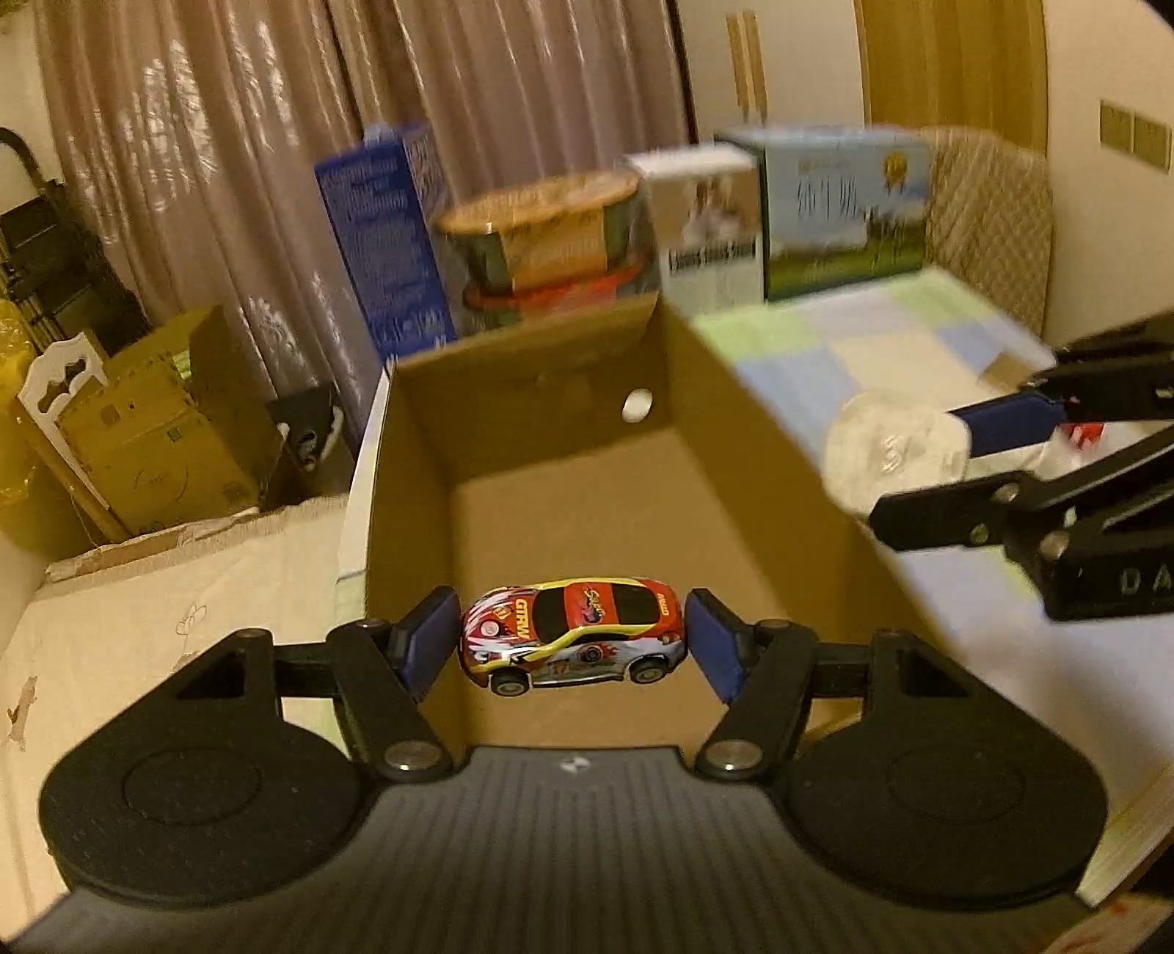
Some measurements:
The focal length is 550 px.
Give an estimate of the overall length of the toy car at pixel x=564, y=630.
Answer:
5.8 cm
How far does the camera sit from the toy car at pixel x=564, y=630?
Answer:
13.4 cm
